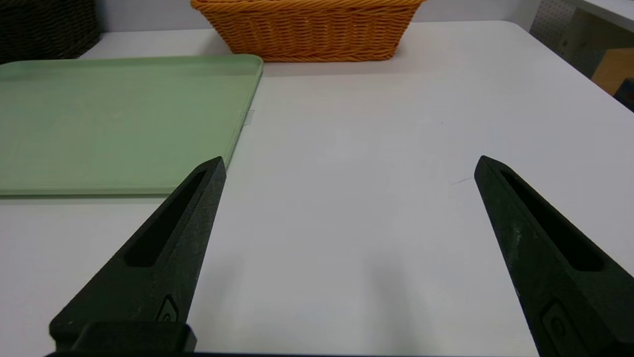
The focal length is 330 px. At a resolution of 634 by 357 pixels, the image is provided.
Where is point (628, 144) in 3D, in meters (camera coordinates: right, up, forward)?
(0.283, 0.031, 0.293)

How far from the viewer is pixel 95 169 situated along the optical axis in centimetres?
29.8

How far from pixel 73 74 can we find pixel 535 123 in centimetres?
58.0

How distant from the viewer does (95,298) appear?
2.50 inches

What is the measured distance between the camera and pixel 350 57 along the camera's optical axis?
0.45 meters

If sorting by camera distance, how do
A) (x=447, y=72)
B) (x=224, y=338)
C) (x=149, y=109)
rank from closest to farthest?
(x=224, y=338) < (x=149, y=109) < (x=447, y=72)

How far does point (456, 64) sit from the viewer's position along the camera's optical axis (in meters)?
0.44

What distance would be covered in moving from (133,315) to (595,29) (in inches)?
40.04

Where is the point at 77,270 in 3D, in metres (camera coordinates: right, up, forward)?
(-0.161, -0.062, 0.219)

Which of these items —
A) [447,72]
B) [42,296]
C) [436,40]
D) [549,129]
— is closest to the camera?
[42,296]

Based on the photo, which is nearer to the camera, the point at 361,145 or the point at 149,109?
the point at 361,145

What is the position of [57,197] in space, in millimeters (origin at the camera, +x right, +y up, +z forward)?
(-217, -16, 274)

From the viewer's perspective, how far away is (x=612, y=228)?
0.22 meters

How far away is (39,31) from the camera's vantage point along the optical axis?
0.45 metres

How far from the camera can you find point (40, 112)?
0.38 metres

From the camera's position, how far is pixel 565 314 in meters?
0.07

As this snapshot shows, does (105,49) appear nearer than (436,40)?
No

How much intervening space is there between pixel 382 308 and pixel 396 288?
0.64 inches

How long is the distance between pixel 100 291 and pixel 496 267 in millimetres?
215

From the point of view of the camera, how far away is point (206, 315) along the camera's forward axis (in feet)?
0.63

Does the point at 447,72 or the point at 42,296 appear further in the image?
the point at 447,72

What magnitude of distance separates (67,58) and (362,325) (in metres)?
0.57

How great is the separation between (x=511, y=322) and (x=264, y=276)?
0.15 m
